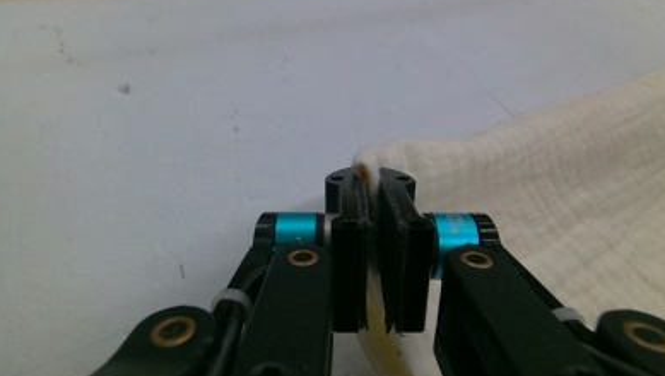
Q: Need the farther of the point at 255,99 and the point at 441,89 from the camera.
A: the point at 441,89
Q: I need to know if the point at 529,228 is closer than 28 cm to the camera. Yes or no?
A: yes
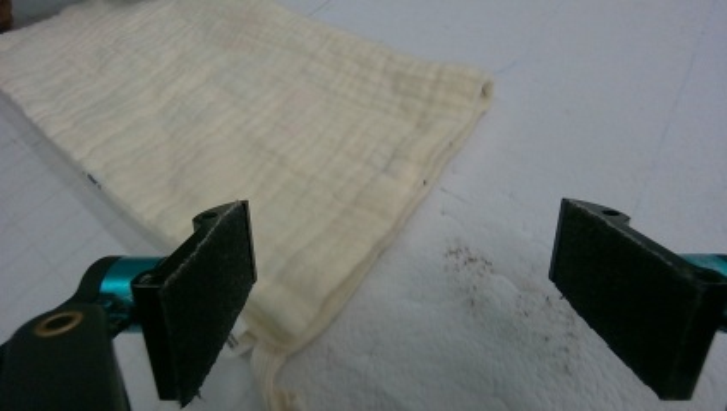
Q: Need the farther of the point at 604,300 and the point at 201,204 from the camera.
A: the point at 201,204
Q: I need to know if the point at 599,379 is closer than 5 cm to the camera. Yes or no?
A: no
